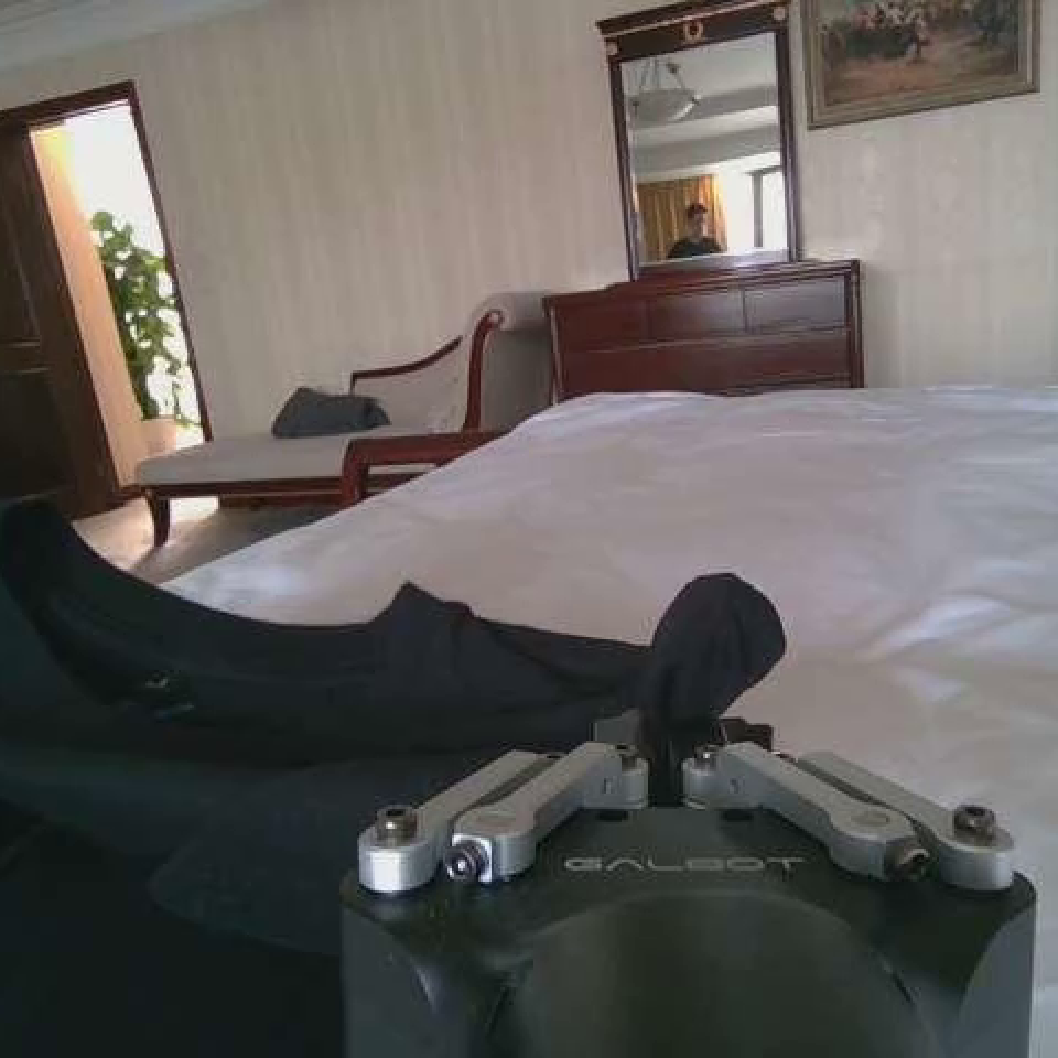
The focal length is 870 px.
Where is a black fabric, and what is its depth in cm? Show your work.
Position in the image: (316, 413)
Endpoints: (278, 413), (384, 413)
Apparent size = 384 - 278 = 106 px
Physical size: about 46.3 cm
Distance = focal length * physical size / apparent size = 870 * 46.3 / 106 = 380.0 cm
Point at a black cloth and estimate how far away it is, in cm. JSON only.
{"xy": [693, 247], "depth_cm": 346.6}
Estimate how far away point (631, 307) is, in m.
3.18
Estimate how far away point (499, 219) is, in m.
3.70
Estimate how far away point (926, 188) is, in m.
3.21
